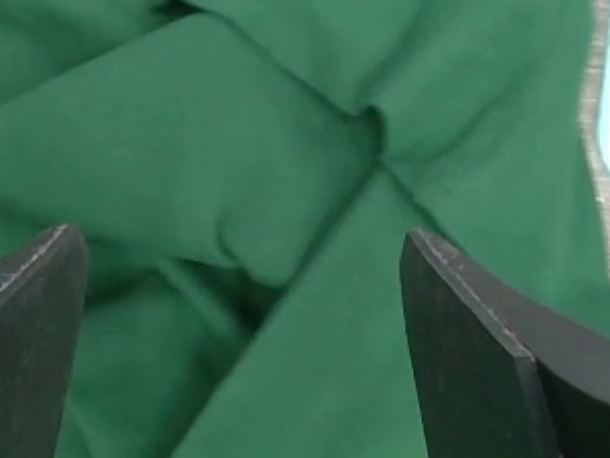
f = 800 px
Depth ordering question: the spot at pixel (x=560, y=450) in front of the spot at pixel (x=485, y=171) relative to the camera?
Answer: Yes
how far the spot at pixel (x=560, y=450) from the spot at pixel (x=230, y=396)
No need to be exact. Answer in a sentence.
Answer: In the real scene, the spot at pixel (x=560, y=450) and the spot at pixel (x=230, y=396) are separated by 8 in, point to point.
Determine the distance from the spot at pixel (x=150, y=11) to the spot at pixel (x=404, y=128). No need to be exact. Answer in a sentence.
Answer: A string stretched from the spot at pixel (x=150, y=11) to the spot at pixel (x=404, y=128) would measure 5 in.
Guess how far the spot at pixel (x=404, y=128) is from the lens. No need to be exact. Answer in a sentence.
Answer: The distance between the lens and the spot at pixel (x=404, y=128) is 12 in.
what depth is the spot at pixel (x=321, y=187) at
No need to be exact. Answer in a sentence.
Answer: The photo places the spot at pixel (x=321, y=187) at a depth of 12 in.
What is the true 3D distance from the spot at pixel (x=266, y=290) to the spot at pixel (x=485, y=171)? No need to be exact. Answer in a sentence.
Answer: The estimated distance from the spot at pixel (x=485, y=171) to the spot at pixel (x=266, y=290) is 4 in.
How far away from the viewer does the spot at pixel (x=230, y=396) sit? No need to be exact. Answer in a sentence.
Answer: The z-distance from the camera to the spot at pixel (x=230, y=396) is 11 in.
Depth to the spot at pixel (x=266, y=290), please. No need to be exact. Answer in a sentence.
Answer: The distance from the camera to the spot at pixel (x=266, y=290) is 12 in.
